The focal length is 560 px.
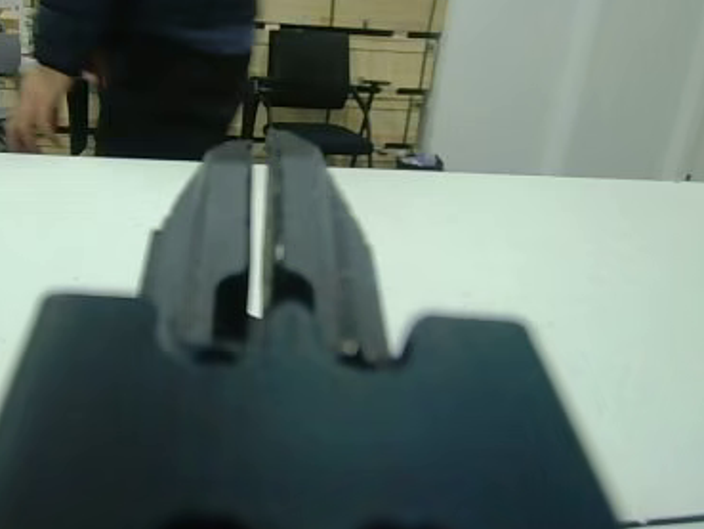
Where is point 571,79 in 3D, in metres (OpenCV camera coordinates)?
(0.872, -0.750, 2.396)

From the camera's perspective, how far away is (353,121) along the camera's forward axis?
2.291 m

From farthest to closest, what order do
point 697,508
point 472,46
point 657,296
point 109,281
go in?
point 472,46, point 657,296, point 109,281, point 697,508

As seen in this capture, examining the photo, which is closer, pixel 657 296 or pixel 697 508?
pixel 697 508

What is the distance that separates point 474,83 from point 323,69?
651 millimetres

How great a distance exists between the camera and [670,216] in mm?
658

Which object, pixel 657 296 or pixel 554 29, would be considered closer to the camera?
pixel 657 296

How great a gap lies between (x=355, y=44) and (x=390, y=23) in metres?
0.159

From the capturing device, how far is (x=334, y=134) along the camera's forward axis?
209.4cm

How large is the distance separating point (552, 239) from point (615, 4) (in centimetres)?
217.5

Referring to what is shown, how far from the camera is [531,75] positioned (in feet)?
7.793

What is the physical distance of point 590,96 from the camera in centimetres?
243.4

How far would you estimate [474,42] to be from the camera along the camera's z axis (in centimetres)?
229.3

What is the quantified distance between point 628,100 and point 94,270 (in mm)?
2547

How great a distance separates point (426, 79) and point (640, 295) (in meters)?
2.106

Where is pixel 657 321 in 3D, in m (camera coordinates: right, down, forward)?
(0.196, 0.035, 0.416)

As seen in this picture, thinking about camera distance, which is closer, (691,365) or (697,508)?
(697,508)

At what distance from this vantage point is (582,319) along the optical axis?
40.0 cm

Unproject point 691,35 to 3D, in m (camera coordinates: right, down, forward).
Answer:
(1.309, -0.899, 2.371)

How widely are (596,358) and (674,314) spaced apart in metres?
0.110

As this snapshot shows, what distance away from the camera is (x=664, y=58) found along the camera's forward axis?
2.394 metres

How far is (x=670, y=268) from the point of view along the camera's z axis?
51.8 cm

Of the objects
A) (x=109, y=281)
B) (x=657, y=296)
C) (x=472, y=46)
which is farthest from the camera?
(x=472, y=46)
